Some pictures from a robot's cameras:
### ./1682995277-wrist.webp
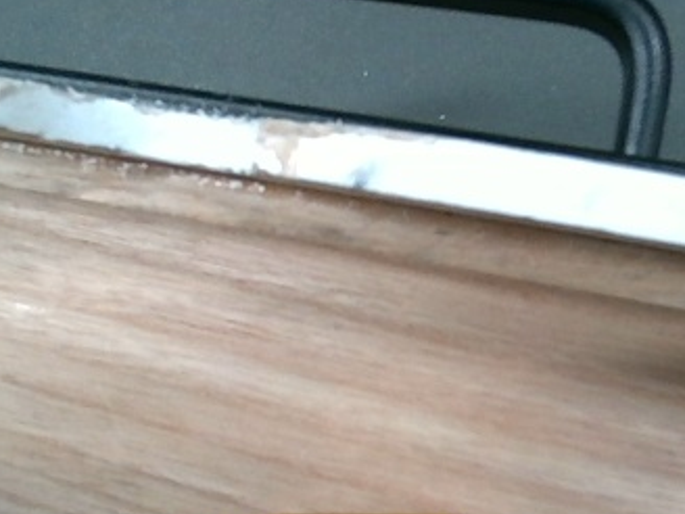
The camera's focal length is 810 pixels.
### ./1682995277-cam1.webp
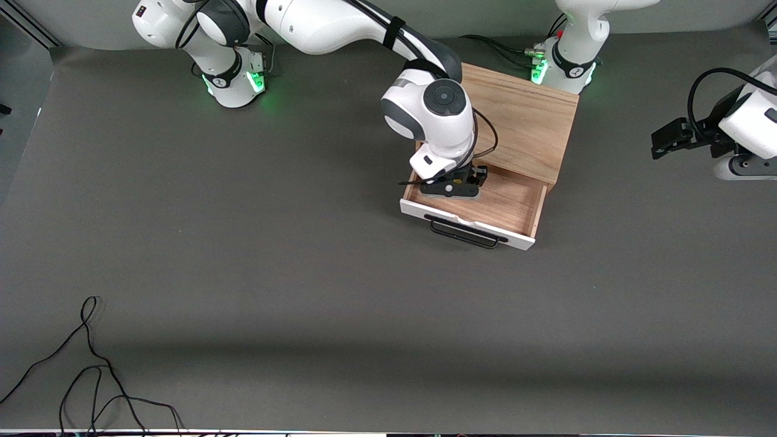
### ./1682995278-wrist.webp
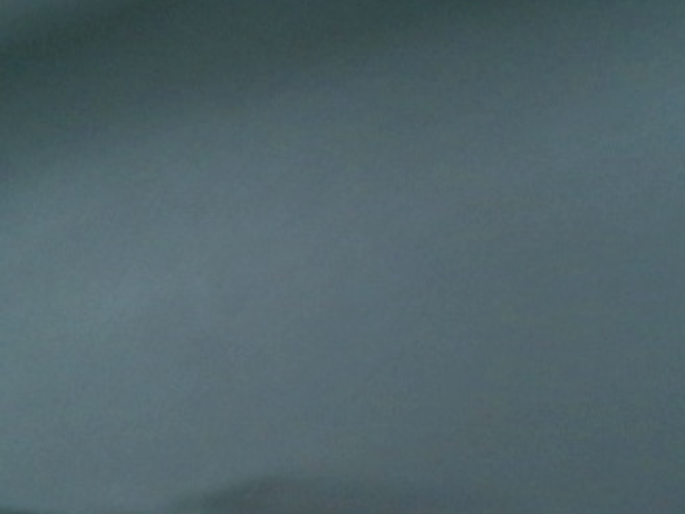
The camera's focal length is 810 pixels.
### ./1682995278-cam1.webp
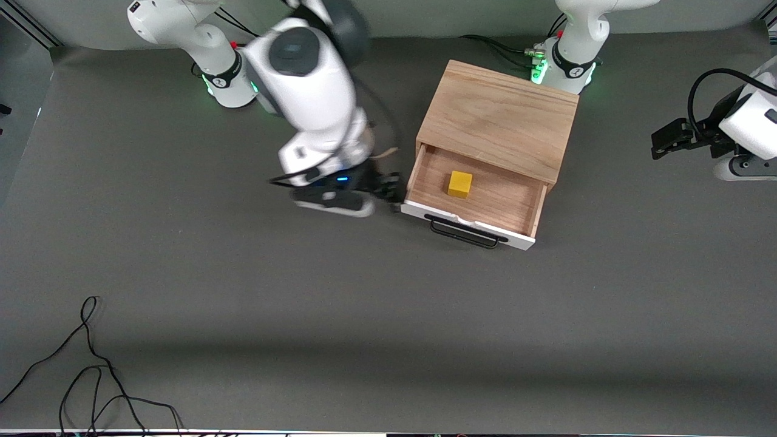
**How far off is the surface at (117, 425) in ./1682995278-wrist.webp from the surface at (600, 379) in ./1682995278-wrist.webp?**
31.5 cm

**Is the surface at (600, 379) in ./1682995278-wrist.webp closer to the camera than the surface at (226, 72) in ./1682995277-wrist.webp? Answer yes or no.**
No

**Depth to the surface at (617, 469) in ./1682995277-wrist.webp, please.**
17.2 cm

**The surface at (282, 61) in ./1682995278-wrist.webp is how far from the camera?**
52.3 cm

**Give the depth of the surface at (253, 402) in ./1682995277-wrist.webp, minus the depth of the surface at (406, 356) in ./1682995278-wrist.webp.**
-31.2 cm

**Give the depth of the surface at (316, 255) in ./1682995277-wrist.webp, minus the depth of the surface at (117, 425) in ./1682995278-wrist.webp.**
-36.1 cm

